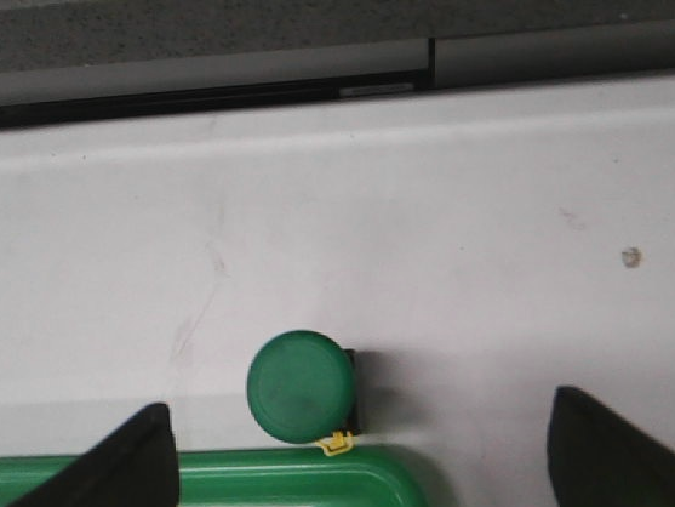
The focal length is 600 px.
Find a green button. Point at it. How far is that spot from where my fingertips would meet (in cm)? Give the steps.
Where the fingertips would meet: at (371, 441), depth ≈ 11.7 cm
Green button: at (302, 375), depth ≈ 20.7 cm
Forward = object depth − fingertip depth = 20.7 − 11.7 = 9.0 cm
Right of the fingertips ≈ -2.2 cm
Down from the fingertips ≈ 0.2 cm
Distance = √(forward² + right² + down²) = √(9.0² + (-2.2)² + 0.2²) = 9.3 cm
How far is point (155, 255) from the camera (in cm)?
30.9
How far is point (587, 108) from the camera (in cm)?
30.4
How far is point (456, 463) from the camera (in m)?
0.27
